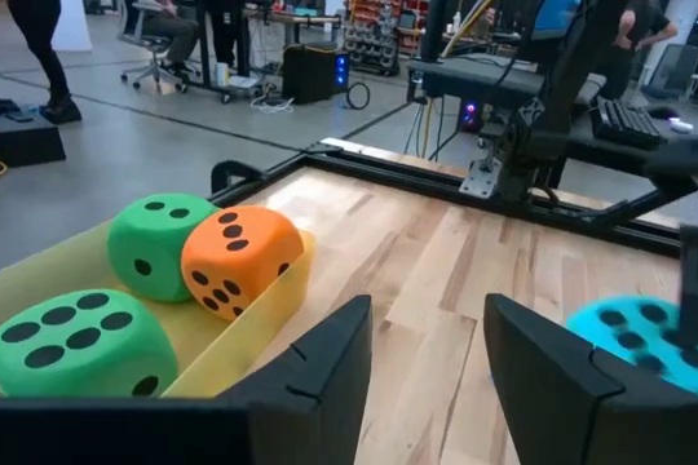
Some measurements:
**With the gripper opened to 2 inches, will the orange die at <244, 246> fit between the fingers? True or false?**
false

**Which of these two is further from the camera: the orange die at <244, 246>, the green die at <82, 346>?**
orange die

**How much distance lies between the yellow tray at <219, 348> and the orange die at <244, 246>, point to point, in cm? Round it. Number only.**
9

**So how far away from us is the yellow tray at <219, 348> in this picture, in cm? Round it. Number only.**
28

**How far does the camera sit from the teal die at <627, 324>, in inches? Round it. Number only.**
10

